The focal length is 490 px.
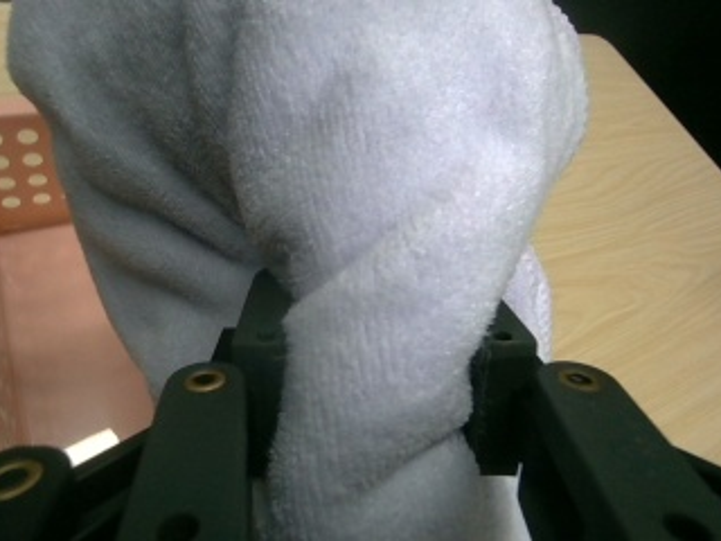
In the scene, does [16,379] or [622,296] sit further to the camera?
[622,296]

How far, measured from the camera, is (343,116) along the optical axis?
71mm

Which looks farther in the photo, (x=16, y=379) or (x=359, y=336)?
(x=16, y=379)

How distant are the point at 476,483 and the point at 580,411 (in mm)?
24

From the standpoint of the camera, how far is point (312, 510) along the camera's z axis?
0.074 meters

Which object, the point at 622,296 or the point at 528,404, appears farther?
the point at 622,296

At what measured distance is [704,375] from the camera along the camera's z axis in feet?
1.481

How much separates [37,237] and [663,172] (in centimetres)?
65.0

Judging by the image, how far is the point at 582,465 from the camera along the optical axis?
0.059m

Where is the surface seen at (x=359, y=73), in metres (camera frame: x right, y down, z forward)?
(0.000, -0.028, 0.070)

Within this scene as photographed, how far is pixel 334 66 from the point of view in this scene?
0.230ft

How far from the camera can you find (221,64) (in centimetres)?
7.7

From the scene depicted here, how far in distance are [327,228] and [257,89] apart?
23 millimetres

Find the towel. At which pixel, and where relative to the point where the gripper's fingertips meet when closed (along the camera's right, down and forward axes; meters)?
(336, 170), offset (-0.003, -0.022, -0.042)

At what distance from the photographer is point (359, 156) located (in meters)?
0.071

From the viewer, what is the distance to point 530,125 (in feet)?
0.249

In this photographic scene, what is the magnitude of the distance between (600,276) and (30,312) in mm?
450

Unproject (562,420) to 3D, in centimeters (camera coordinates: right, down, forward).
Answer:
(2.6, 2.0, 6.6)
